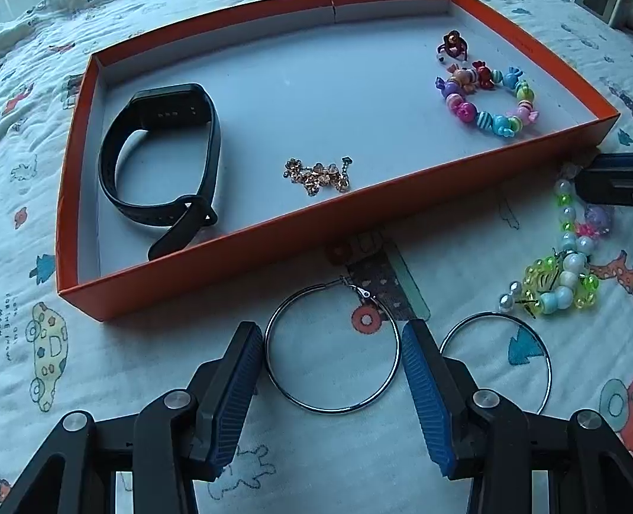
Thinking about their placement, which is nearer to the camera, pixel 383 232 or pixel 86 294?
pixel 86 294

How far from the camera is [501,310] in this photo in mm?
129

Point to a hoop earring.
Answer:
(332, 409)

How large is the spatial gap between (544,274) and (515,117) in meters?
0.095

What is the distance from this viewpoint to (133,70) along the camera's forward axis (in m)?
0.210

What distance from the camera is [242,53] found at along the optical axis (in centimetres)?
22.0

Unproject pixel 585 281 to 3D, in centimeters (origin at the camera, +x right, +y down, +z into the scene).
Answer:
(11.5, 1.3, 12.5)

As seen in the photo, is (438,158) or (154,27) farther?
(154,27)

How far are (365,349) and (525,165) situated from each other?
11.8 cm

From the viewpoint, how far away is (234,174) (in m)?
0.165

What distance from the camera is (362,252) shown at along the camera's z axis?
14.5cm

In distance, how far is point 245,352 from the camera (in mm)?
104

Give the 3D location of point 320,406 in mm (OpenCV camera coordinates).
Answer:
(1, 51, 117)

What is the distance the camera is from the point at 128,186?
0.165m

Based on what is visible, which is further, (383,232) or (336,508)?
(383,232)

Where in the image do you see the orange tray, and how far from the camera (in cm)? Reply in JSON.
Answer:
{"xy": [186, 268], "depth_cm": 12.1}

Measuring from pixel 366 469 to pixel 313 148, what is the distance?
14.2 centimetres

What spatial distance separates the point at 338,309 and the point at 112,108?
19.5cm

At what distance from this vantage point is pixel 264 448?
11.0 centimetres
